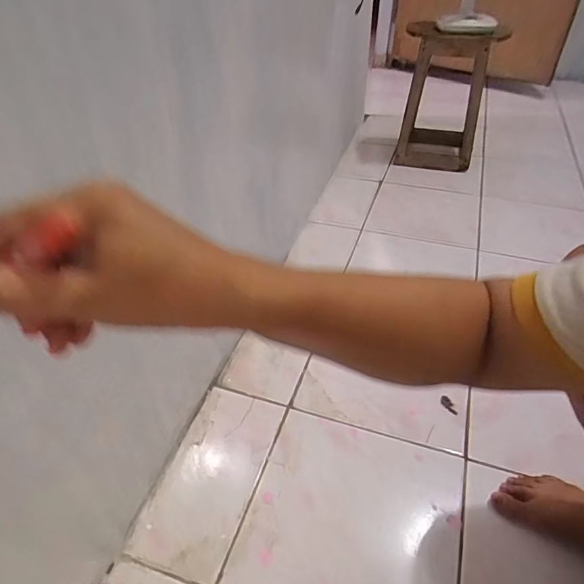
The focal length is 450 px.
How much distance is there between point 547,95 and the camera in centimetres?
208.3

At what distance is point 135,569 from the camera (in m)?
0.60

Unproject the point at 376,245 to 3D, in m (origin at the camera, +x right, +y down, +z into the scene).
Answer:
(0.231, -0.126, 1.227)

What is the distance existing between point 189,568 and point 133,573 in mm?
73

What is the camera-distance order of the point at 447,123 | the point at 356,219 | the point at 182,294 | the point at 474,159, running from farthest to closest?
the point at 447,123, the point at 474,159, the point at 356,219, the point at 182,294

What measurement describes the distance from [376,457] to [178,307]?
0.59m

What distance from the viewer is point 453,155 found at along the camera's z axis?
1.54m

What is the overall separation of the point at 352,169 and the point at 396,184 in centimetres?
17.8

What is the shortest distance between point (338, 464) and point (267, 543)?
6.34 inches

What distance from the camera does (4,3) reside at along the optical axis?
0.32 m

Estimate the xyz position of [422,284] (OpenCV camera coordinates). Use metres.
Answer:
(0.100, -0.005, 0.346)

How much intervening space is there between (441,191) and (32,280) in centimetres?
138.1

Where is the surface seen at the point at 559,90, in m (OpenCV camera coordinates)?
(1.238, -0.935, 2.086)

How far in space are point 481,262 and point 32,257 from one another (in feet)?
3.58

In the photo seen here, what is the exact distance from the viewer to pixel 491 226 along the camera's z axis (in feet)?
4.18

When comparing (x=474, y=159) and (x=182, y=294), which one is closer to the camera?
(x=182, y=294)

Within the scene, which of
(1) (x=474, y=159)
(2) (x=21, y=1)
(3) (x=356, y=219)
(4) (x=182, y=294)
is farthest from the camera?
(1) (x=474, y=159)

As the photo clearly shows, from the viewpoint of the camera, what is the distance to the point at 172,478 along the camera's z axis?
2.303 ft

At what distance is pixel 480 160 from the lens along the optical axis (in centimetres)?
160.0

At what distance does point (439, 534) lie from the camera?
2.132 ft

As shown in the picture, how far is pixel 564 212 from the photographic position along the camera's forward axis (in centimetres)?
130.9

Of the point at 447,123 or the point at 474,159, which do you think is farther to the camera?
the point at 447,123

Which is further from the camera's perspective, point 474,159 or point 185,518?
point 474,159
